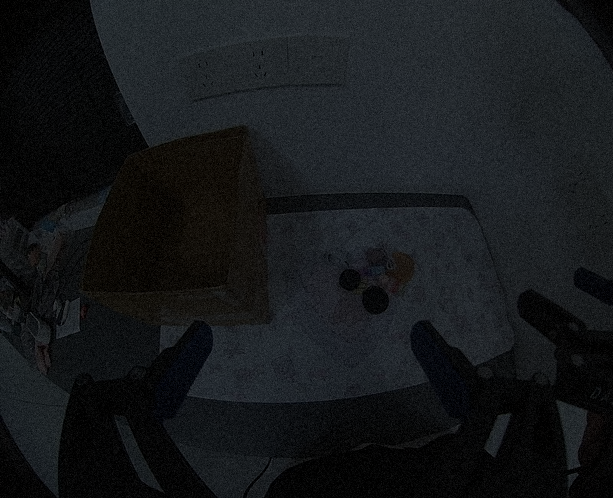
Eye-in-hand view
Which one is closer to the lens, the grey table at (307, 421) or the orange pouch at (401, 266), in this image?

The grey table is the nearer one.

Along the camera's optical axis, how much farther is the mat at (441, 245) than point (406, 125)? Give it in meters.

It's 0.119 m deeper.

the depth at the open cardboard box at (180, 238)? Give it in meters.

Maybe 0.499 m.

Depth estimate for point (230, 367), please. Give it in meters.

The depth is 0.394 m.

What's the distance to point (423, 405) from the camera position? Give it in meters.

Around 0.354 m.

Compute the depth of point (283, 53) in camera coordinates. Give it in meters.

Somewhere near 0.247 m.

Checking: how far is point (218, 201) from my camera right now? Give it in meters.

The depth is 0.526 m.

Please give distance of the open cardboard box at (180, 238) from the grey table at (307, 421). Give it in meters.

Roughly 0.481 m in a straight line.

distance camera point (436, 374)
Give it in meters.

0.082 m.

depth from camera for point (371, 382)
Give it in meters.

Maybe 0.381 m.

